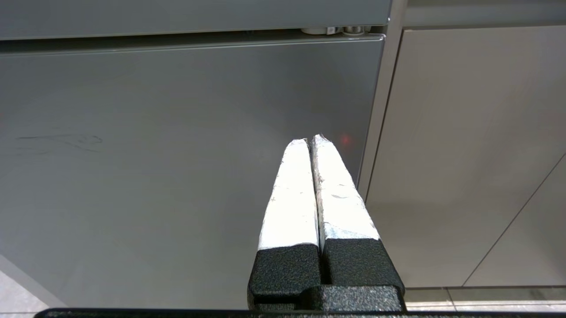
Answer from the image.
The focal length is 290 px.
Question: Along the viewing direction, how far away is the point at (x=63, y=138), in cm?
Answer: around 30.6 cm

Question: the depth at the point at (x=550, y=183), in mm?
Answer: around 515 mm

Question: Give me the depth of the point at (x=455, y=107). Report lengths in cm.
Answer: around 40.1 cm

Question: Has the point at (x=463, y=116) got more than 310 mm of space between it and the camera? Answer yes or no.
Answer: yes

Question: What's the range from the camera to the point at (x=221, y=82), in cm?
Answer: around 27.8 cm

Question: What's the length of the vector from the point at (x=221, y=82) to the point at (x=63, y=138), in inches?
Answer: around 7.3 in

